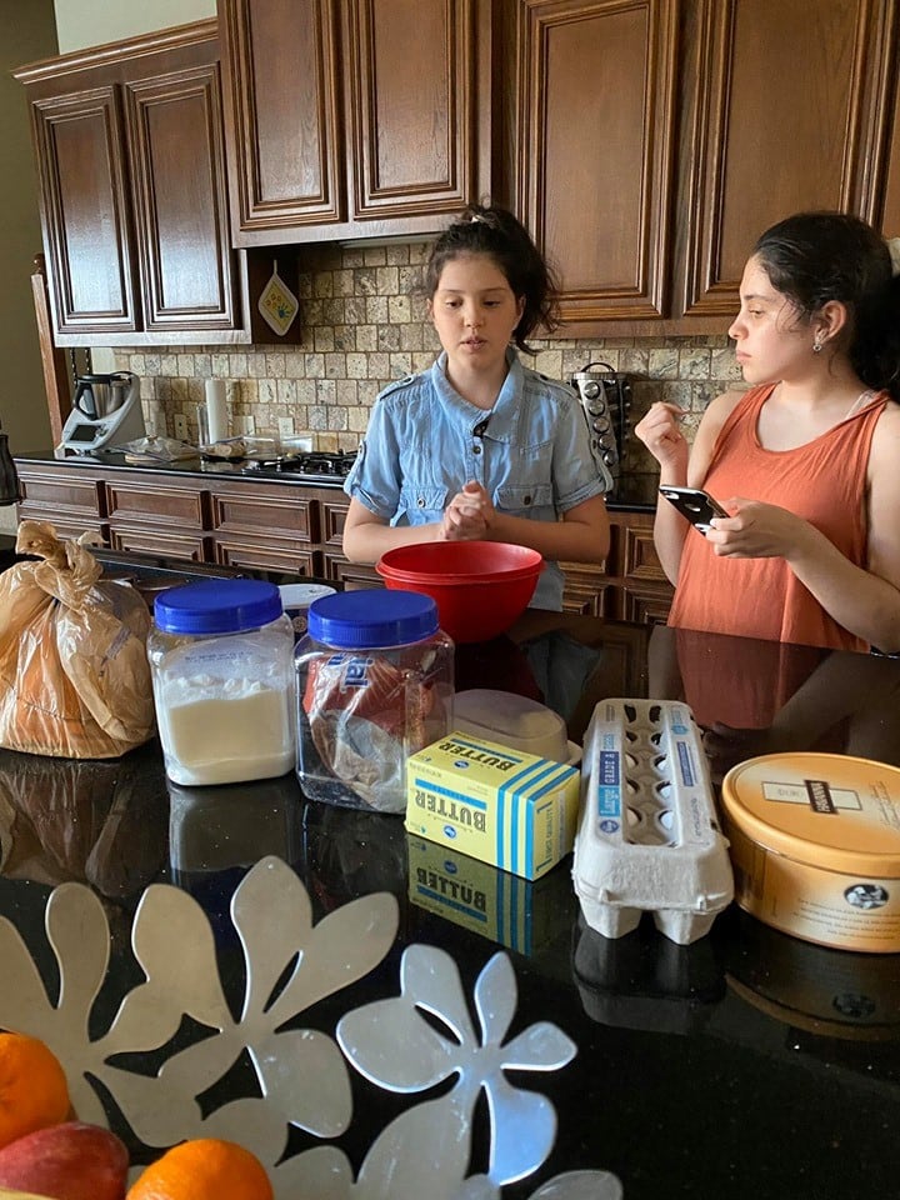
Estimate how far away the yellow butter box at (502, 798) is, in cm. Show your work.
Endpoints: (406, 780), (576, 830)
Actual span ≈ 13.5 cm
Span in the image = √((576 - 406)² + (830 - 780)²) = 177 px
Focal length ≈ 910 px
Distance from the camera = focal length × actual span / span in the image = 910 × 13.5 / 177 = 69.4 cm
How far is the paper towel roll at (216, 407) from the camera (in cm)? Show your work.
Endpoints: (215, 378), (218, 442)
Actual span ≈ 27.3 cm
Span in the image = √((218 - 215)² + (442 - 378)²) = 64 px
Distance from the camera = focal length × actual span / span in the image = 910 × 27.3 / 64 = 388.2 cm
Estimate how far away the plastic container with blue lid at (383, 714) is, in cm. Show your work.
Endpoints: (375, 588), (373, 812)
Actual span ≈ 19.2 cm
Span in the image = √((375 - 373)² + (812 - 588)²) = 224 px
Distance from the camera = focal length × actual span / span in the image = 910 × 19.2 / 224 = 78.0 cm
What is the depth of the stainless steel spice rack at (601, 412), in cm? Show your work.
Endpoints: (575, 372), (617, 483)
Actual span ≈ 38.2 cm
Span in the image = √((617 - 575)² + (483 - 372)²) = 119 px
Distance from the camera = focal length × actual span / span in the image = 910 × 38.2 / 119 = 292.1 cm
